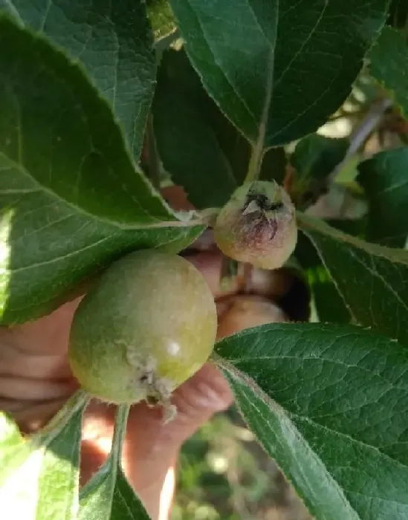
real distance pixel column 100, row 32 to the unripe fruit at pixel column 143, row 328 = 2.3 inches
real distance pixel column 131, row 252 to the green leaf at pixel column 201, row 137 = 2.6 inches
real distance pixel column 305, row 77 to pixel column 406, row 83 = 0.9 inches
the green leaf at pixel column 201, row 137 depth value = 10.2 inches
